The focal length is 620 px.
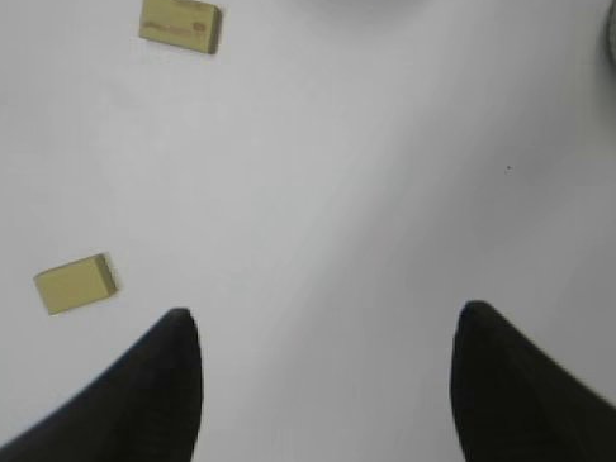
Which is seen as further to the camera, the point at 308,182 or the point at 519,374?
the point at 308,182

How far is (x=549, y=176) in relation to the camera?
11.97 inches

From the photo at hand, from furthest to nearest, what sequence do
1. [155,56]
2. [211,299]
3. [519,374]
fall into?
[211,299]
[155,56]
[519,374]

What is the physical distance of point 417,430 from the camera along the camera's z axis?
1.106ft

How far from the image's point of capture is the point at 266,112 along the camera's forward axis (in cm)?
30.2

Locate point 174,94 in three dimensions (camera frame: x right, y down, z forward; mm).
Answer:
(-64, -66, 302)

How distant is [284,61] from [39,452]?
9.70 inches

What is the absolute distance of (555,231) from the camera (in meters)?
0.31

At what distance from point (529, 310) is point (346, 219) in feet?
0.35

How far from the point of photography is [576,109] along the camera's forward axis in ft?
0.97

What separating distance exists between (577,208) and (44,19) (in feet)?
0.89

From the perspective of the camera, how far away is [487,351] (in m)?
0.10

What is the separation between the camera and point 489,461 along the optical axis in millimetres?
100

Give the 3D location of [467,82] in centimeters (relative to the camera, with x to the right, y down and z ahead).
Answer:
(7.6, -7.1, 29.5)

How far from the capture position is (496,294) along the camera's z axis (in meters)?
0.32

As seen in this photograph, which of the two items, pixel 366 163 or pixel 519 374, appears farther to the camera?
pixel 366 163

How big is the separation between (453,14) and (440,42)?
0.01m

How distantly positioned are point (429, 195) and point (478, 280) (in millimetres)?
52

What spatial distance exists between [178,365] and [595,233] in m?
0.27

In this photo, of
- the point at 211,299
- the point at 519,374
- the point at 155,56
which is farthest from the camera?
the point at 211,299

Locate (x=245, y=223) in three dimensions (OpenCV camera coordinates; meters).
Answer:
(-0.032, -0.004, 0.315)

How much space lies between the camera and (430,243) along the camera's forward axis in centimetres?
31.4
